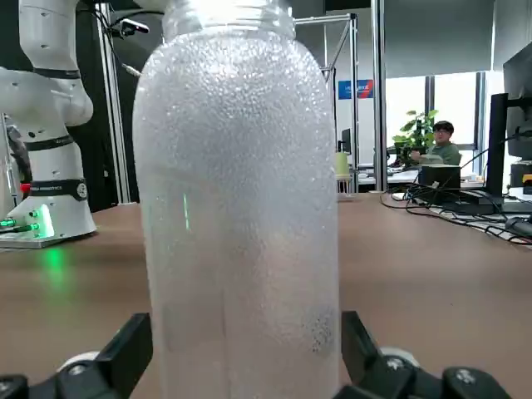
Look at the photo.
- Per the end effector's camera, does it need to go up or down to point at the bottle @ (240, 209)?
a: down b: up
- b
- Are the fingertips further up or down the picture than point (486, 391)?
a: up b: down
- a
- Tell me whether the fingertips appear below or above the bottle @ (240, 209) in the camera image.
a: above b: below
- b
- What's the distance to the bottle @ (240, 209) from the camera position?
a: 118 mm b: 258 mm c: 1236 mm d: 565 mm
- a
